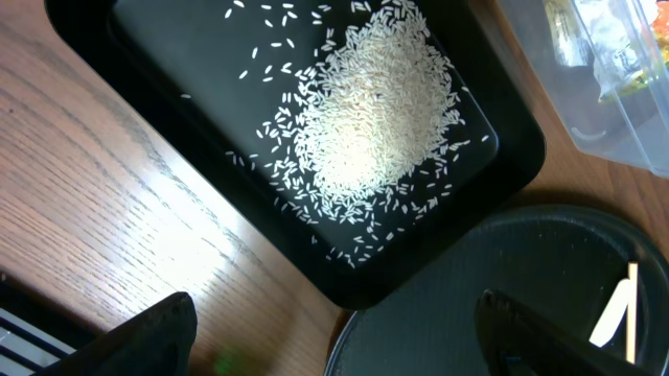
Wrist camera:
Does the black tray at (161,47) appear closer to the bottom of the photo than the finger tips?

no

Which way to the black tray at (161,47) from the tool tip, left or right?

left

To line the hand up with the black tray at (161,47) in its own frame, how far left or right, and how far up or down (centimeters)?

left: 11.4 cm, up: 5.8 cm

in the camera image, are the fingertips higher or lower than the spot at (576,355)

higher

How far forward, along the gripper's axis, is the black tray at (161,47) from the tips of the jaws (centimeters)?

roughly 16.4 cm

